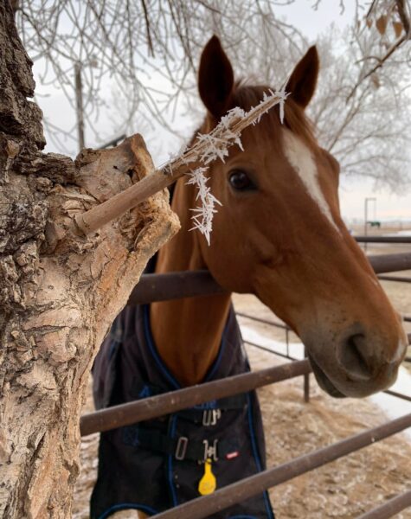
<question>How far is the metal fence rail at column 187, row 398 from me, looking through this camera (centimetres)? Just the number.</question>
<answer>94.1</answer>
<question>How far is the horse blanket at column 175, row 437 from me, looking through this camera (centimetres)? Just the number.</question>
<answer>119.4</answer>
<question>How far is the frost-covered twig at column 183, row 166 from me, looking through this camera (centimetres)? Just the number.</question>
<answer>51.0</answer>
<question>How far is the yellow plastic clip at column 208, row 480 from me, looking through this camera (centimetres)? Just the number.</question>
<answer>120.0</answer>
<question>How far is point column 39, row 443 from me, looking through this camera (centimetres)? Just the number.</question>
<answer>50.5</answer>
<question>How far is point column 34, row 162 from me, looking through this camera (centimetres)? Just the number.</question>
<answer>53.9</answer>
